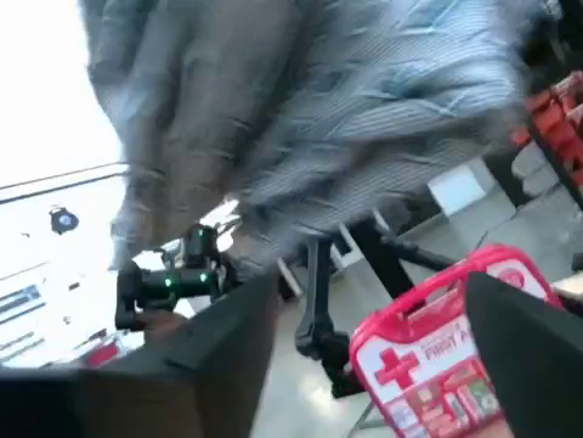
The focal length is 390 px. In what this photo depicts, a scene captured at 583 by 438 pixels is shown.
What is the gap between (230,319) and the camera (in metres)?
0.077

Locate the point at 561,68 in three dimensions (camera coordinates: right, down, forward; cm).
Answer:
(25.2, -14.1, 34.0)

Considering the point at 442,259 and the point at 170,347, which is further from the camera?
the point at 442,259

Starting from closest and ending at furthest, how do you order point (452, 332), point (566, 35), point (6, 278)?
point (566, 35)
point (452, 332)
point (6, 278)

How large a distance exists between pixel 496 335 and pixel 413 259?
528 millimetres

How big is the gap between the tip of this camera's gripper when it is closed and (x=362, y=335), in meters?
0.386

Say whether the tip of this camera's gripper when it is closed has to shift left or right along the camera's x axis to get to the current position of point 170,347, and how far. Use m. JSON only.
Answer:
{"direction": "left", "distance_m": 0.042}

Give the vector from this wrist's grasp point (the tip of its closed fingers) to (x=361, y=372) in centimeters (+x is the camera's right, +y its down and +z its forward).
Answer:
(6.3, 16.6, 35.8)

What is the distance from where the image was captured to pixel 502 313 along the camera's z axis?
0.267 feet

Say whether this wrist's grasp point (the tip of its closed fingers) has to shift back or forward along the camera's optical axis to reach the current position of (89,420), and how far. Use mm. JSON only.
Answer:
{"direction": "back", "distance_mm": 69}

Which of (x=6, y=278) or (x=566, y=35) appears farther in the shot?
(x=6, y=278)

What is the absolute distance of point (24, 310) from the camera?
3706 mm

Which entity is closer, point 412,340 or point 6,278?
point 412,340

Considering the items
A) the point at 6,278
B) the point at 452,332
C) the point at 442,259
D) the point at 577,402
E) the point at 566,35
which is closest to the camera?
the point at 577,402

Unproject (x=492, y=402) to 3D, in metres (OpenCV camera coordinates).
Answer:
(0.233, 0.212, 0.428)

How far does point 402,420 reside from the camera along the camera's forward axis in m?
0.457

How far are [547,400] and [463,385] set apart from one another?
430mm

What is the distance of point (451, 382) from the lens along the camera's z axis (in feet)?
1.438

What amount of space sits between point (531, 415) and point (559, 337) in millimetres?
20

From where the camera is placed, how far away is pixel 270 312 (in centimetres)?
9.5

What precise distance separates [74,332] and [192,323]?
4313mm

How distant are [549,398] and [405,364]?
41.8 centimetres

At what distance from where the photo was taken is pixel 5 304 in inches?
144.77

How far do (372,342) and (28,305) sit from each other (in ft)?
13.457

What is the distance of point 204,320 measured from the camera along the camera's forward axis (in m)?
0.076

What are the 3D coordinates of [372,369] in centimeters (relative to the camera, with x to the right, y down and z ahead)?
(9.7, 18.0, 46.1)

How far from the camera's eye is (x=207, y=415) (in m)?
0.063
